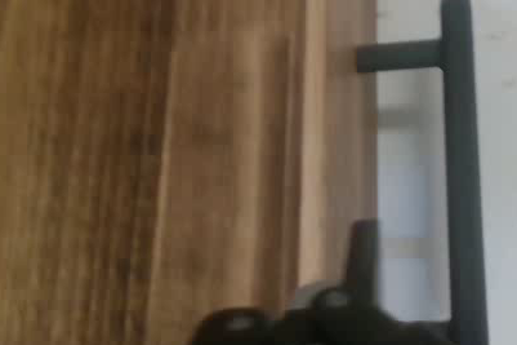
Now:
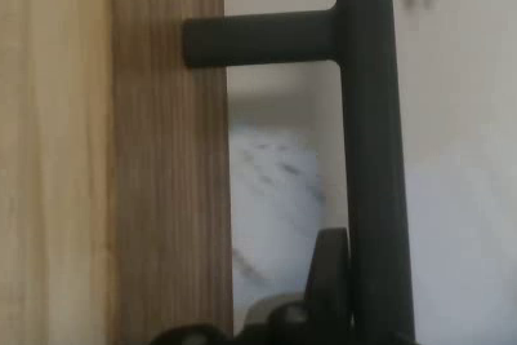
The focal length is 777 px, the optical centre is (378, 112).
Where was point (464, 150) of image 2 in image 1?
out of view
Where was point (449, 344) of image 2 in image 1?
out of view
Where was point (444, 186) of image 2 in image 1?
out of view
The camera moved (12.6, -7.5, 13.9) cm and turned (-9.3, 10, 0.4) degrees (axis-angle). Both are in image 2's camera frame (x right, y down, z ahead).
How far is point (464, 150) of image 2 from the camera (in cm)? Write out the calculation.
Same point in image 1: out of view, so can't triangulate
Estimated depth: about 26.4 cm
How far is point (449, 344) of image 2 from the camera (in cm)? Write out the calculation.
Same point in image 1: out of view, so can't triangulate
Estimated depth: about 25.5 cm
